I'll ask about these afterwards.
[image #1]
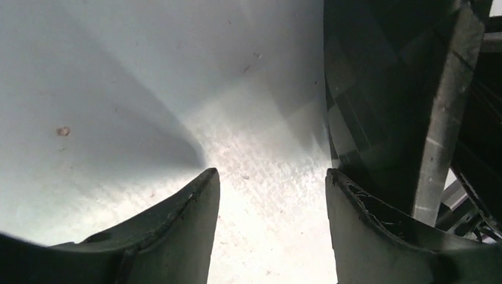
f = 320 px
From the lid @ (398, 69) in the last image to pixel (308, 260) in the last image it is 18 cm.
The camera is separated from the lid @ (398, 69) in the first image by 10 cm.
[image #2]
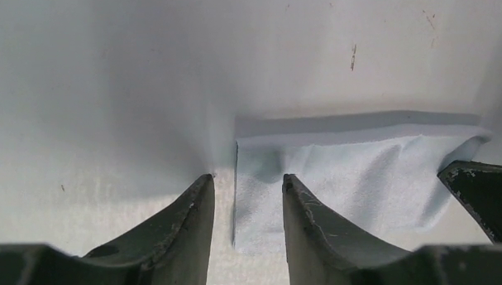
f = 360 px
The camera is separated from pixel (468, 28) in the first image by 8 cm.
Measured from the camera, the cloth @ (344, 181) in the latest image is 17 cm away.
